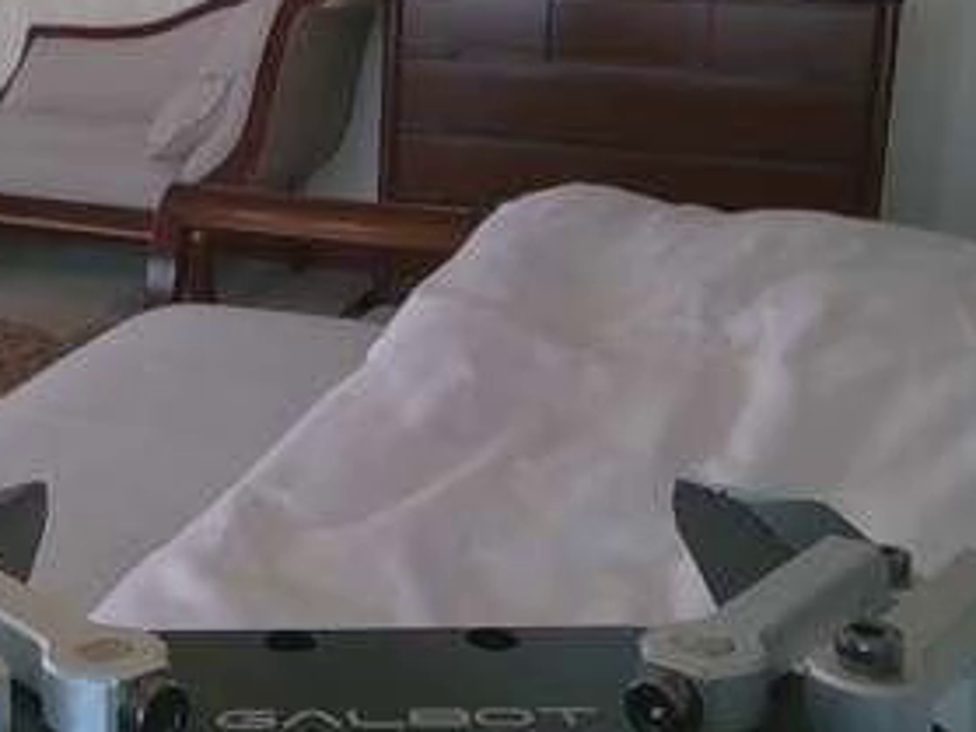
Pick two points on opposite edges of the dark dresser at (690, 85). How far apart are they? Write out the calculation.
Actual size ≈ 113.6 cm
Edge pixels: (387, 78), (891, 91)
Size in the image = √((891 − 387)² + (91 − 78)²) = 504 px
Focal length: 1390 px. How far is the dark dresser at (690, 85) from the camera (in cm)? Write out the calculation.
Depth = focal length × actual size ÷ size in the image = 1390 × 113.6 ÷ 504 = 313.3 cm
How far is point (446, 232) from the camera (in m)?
1.856
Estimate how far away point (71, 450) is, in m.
1.333
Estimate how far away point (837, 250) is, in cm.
146.9
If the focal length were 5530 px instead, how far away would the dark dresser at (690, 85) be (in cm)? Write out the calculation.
Depth = focal length × actual size ÷ size in the image = 5530 × 113.6 ÷ 504 = 1246.4 cm
